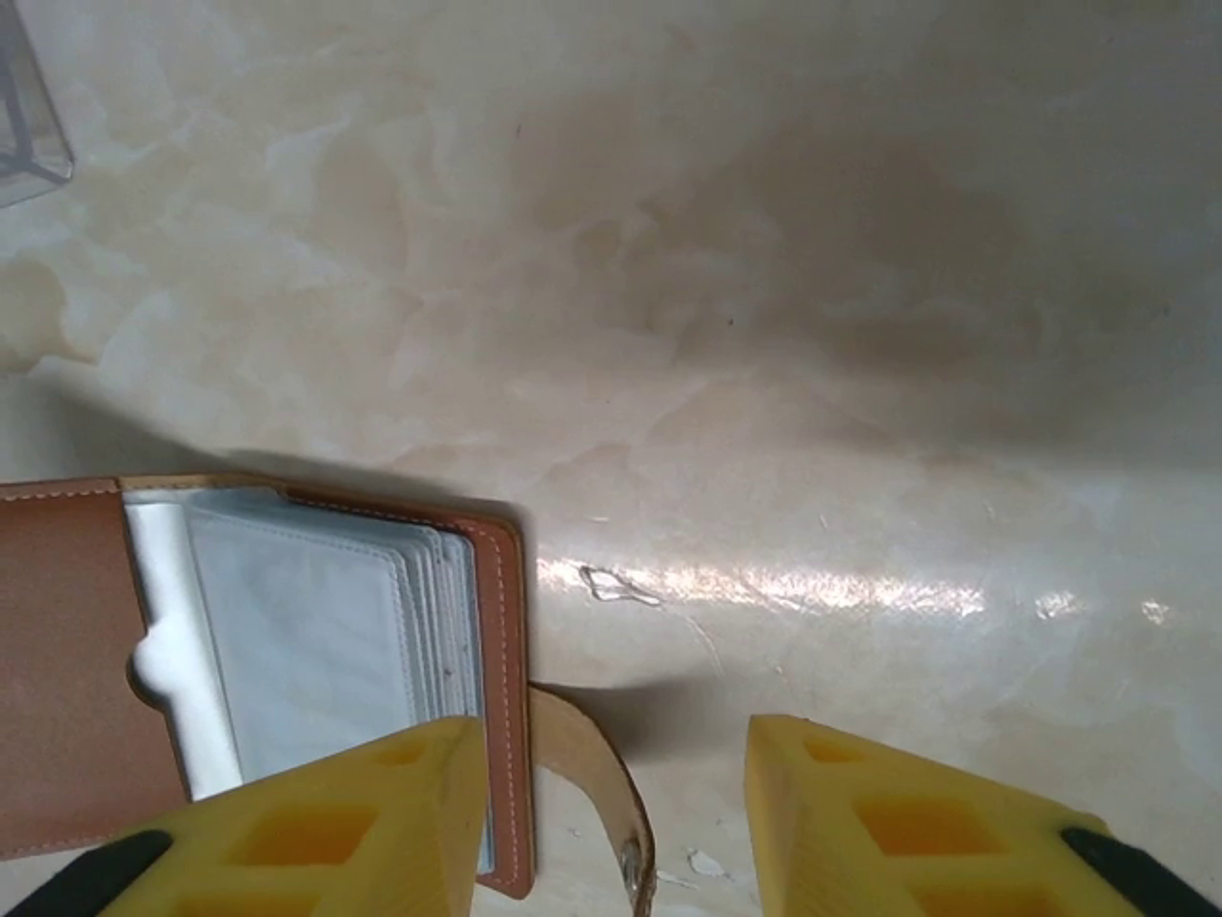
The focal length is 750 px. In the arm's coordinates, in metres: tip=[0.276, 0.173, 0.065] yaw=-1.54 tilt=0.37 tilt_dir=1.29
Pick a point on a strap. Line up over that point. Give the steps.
Strap: pixel (569, 746)
Where the gripper would land: (717, 557)
Gap right in the image ≈ -0.032 m
Gap up in the image ≈ -0.051 m
Image right, in the arm's axes = (cos(yaw), sin(yaw)) = (cos(-1.54), sin(-1.54)) = (0.031, -1.000)
Image up, in the arm's axes = (-sin(yaw), cos(yaw)) = (1.000, 0.031)
Move = gap right × image right + gap up × image up = -0.032 × (0.031, -1.000) + (-0.051) × (1.000, 0.031) = (-0.052, 0.030) m
Goal = tip + move = (0.276, 0.173) + (-0.052, 0.030) = (0.224, 0.203) m
Distance to move = √((-0.052)² + 0.030²) = 0.060 m
Lined up to begin with (within 0.02 m)? 0.060 ≥ 0.02, so no
